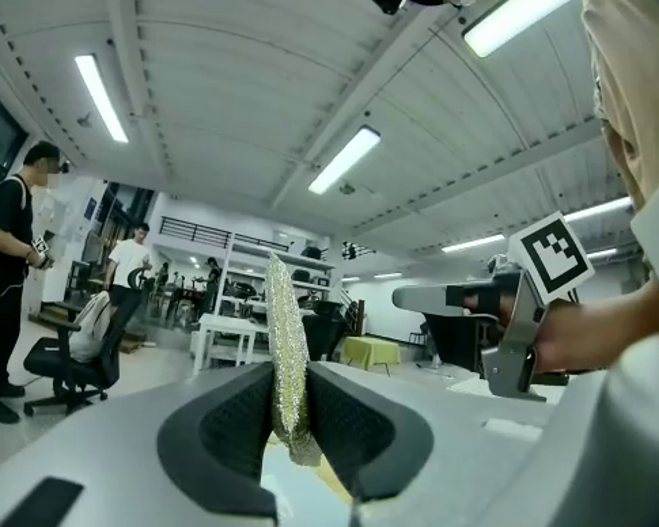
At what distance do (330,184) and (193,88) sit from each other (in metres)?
1.969

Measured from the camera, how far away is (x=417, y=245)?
5.630 metres

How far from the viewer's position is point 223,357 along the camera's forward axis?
2.690 metres

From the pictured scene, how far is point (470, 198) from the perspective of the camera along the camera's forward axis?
3.218 meters

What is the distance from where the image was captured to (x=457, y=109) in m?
1.721

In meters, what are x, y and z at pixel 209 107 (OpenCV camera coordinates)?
(-1.295, -1.797, 1.758)

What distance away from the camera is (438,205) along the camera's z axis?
3253mm

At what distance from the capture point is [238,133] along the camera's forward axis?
220.0 centimetres

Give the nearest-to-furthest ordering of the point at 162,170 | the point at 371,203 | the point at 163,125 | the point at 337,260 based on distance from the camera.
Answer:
the point at 163,125 < the point at 162,170 < the point at 371,203 < the point at 337,260

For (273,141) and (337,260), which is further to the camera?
(337,260)

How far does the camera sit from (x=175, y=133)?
204.8cm

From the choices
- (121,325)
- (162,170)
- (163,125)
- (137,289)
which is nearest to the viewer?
(121,325)

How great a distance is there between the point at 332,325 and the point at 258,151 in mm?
2466

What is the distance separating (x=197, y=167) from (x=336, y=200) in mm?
2550

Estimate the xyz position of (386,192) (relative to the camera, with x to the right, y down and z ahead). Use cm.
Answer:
(98.4, -119.6, 340.3)

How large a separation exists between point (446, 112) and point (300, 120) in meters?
1.576

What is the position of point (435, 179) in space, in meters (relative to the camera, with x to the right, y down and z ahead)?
(1.640, -1.250, 2.933)

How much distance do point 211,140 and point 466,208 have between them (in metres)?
4.377

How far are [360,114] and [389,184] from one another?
4.575ft

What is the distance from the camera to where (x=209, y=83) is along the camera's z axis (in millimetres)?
1463

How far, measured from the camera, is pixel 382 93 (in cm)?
168.0

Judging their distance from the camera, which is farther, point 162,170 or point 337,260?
point 337,260

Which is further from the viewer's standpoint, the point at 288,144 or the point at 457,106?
the point at 288,144
